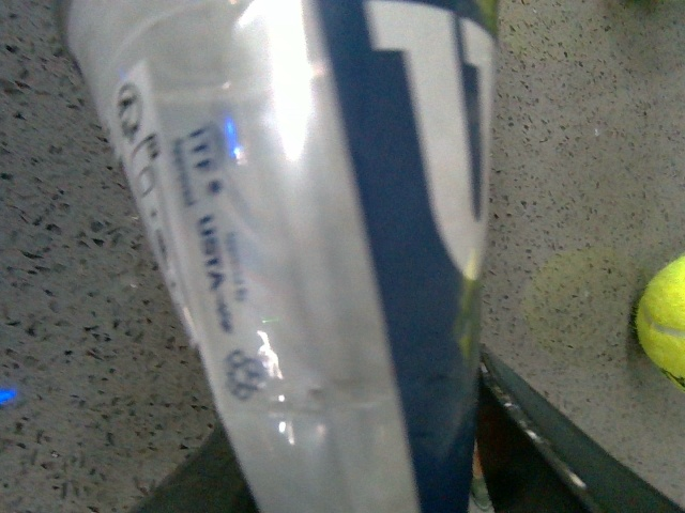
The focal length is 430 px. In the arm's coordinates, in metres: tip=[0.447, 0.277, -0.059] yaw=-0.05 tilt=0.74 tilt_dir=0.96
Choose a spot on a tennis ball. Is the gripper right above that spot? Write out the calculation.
Tennis ball: pixel (659, 320)
Going straight down, the gripper lands at: (324, 344)
Offset right in the image ≈ 0.150 m
Offset up in the image ≈ 0.005 m
Image right, in the arm's axes = (cos(yaw), sin(yaw)) = (cos(-0.05), sin(-0.05)) = (0.999, -0.050)
Image up, in the arm's axes = (-sin(yaw), cos(yaw)) = (0.050, 0.999)
Move = offset right * image right + offset up * image up = 0.150 * (0.999, -0.050) + 0.005 * (0.050, 0.999) = (0.150, -0.003) m
Goal = tip + move = (0.447, 0.277) + (0.150, -0.003) = (0.597, 0.274) m
Length of the move = sqrt(0.150^2 + (-0.003)^2) = 0.150 m
Lined up (within 0.02 m)? 0.150 >= 0.02, so no
